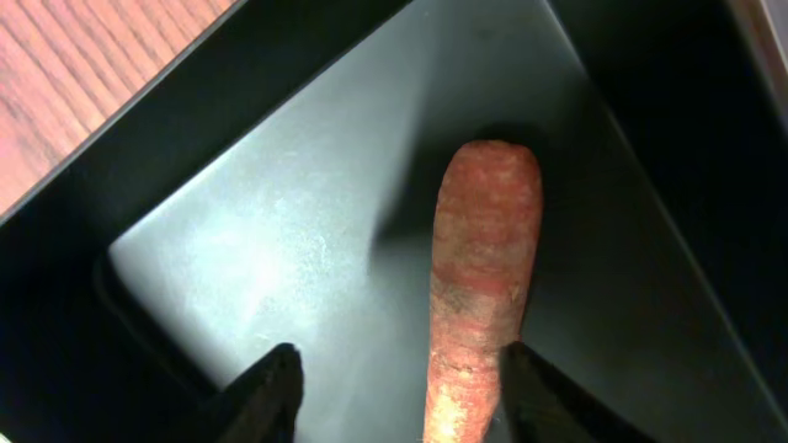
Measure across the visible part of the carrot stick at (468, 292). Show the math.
Actual size: about 2.4 cm
Edges: (431, 287), (525, 300)
Size in pixels = sqrt((525 - 431)^2 + (300 - 287)^2) = 95 px
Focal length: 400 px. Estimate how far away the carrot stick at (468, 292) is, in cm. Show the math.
Depth = focal length * actual size / size in pixels = 400 * 2.4 / 95 = 10.1 cm
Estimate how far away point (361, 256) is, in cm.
12.7
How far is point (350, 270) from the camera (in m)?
0.129
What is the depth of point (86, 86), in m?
0.119
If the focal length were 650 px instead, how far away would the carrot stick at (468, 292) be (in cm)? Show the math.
Depth = focal length * actual size / size in pixels = 650 * 2.4 / 95 = 16.4 cm
